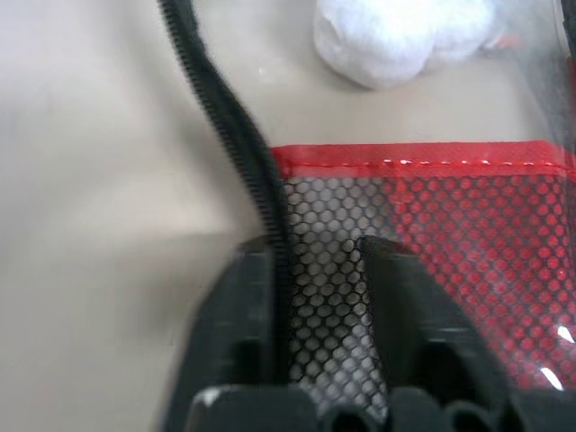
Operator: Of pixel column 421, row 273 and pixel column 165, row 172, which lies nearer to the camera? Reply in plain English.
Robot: Pixel column 421, row 273.
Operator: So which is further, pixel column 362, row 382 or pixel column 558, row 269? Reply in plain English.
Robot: pixel column 558, row 269
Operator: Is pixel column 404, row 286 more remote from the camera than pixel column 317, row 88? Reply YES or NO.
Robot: NO
